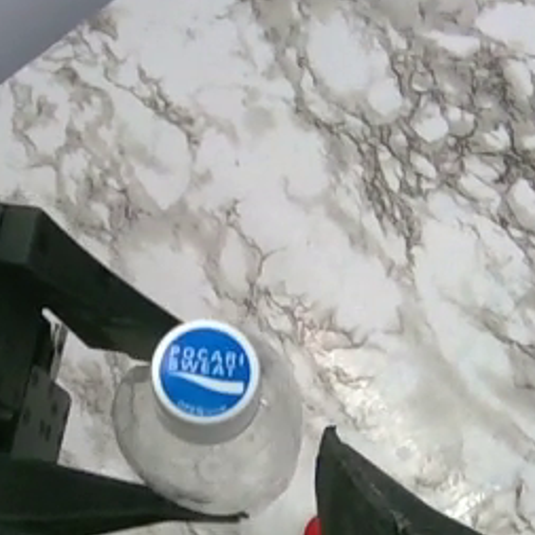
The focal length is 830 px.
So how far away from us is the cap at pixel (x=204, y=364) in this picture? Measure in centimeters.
21.8
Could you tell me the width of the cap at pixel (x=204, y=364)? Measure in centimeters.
2.8
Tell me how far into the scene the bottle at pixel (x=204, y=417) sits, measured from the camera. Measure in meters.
0.215
